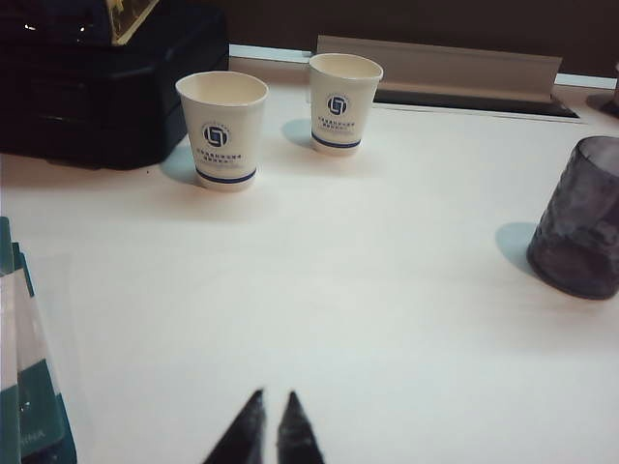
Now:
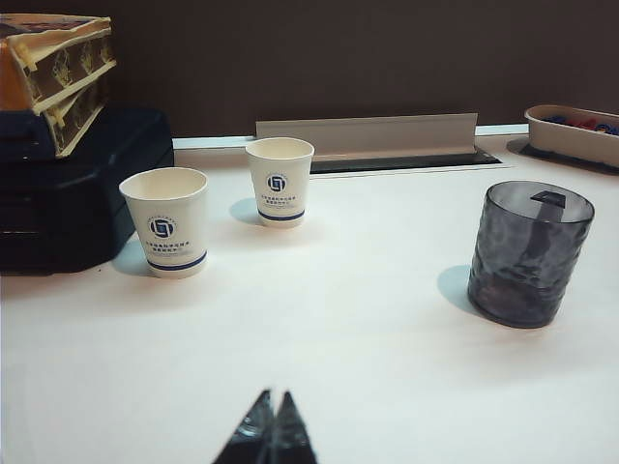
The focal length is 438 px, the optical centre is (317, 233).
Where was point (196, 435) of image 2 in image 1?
[234, 349]
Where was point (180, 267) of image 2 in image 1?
[228, 181]
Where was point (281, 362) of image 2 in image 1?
[323, 292]
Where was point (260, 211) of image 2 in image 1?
[314, 134]
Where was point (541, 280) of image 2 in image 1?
[614, 251]
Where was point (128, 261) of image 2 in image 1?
[176, 167]
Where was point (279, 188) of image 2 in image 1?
[338, 111]
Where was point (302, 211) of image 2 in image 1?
[358, 140]
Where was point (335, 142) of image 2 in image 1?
[400, 70]
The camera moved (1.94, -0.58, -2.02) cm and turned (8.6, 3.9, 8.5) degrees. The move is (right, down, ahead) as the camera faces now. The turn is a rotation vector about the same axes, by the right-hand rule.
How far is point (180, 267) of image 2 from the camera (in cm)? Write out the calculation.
In image 1: (228, 181)
Lens distortion: small
Corrected for the turn = (228, 181) rotated by (-8.6, -3.9, -8.5) degrees = (195, 263)
Shift in x = 195 - 180 = 15 px
Pixels from centre = 195 - 317 = -122 px
Depth = (focal length · move right - pixels from centre · move ahead) / shift = (438 · 1.94 - (-122) · (-2.02)) / 15 = (849.72 - 246.44) / 15 = 603.28 / 15 = 40.2 cm
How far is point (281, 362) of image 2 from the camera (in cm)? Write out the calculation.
In image 1: (323, 292)
Lens distortion: small
Corrected for the turn = (323, 292) rotated by (-8.6, -3.9, -8.5) degrees = (307, 361)
Shift in x = 307 - 281 = 26 px
Pixels from centre = 307 - 317 = -10 px
Depth = (focal length · move right - pixels from centre · move ahead) / shift = (438 · 1.94 - (-10) · (-2.02)) / 26 = (849.72 - 20.2) / 26 = 829.52 / 26 = 31.9 cm
